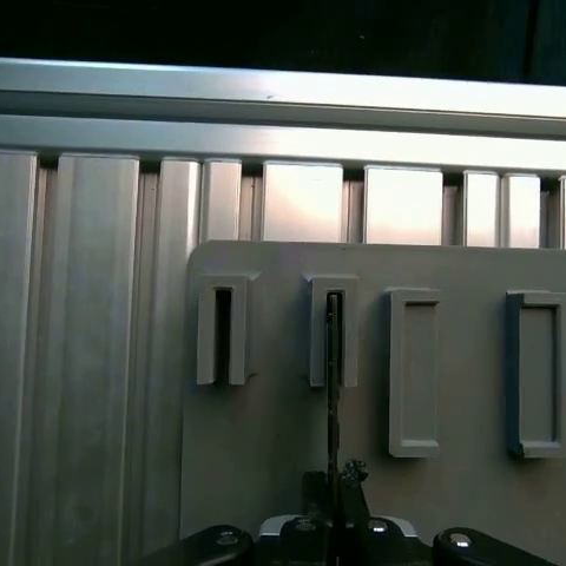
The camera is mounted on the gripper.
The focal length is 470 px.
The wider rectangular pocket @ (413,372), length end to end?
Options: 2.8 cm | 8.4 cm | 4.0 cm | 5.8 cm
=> 5.8 cm
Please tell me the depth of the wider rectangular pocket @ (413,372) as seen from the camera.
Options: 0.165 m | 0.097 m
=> 0.165 m
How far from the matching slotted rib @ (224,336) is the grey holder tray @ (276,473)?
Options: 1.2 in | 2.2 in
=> 2.2 in
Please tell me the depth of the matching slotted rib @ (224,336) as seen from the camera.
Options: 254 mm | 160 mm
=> 160 mm
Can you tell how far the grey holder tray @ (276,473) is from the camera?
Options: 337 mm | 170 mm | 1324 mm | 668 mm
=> 170 mm
